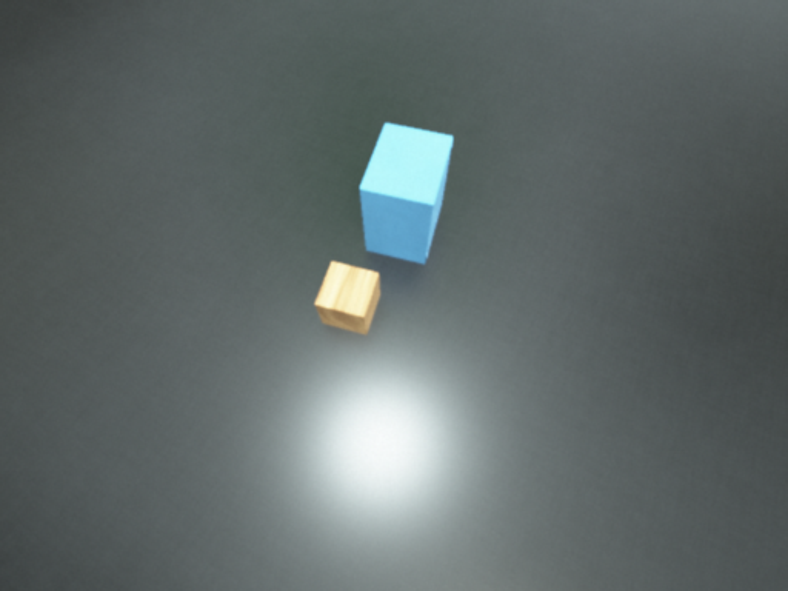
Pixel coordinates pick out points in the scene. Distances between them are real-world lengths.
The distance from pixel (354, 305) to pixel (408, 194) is 7.2 cm.
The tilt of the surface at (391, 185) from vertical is 90 degrees.
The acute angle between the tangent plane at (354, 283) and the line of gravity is 90 degrees.
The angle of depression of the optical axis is 64 degrees.
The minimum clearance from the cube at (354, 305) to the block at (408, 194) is 3.2 cm.
